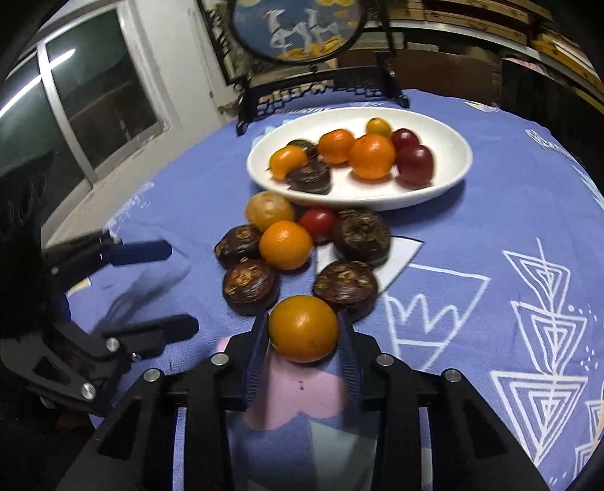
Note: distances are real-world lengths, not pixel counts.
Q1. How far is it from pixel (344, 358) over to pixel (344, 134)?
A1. 21.5 cm

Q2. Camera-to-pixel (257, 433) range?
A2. 10.0 cm

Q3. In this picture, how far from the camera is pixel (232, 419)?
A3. 10.7 cm

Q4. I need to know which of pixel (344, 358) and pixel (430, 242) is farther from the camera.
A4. pixel (430, 242)

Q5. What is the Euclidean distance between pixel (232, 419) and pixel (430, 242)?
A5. 18.5 cm

